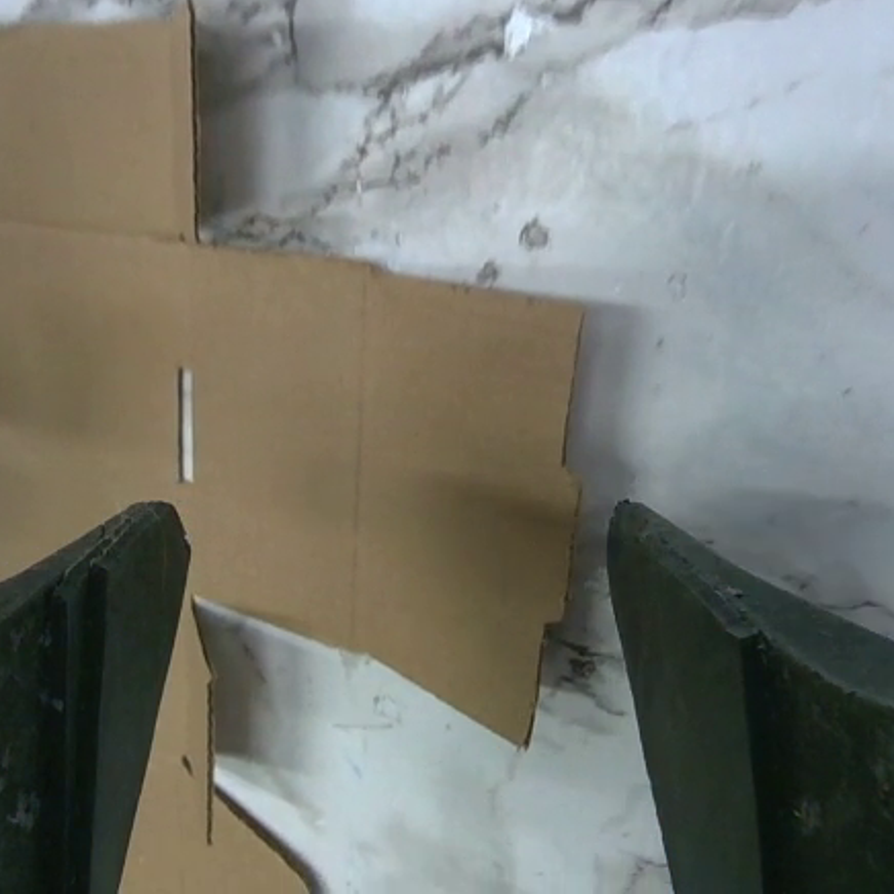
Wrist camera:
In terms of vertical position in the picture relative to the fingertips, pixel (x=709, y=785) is further down.
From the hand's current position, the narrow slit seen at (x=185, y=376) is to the left.
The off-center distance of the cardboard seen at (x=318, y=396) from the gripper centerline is 1.8 centimeters to the left.
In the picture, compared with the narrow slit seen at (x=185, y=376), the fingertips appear lower.
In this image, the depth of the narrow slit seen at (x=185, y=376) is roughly 22.0 centimeters.
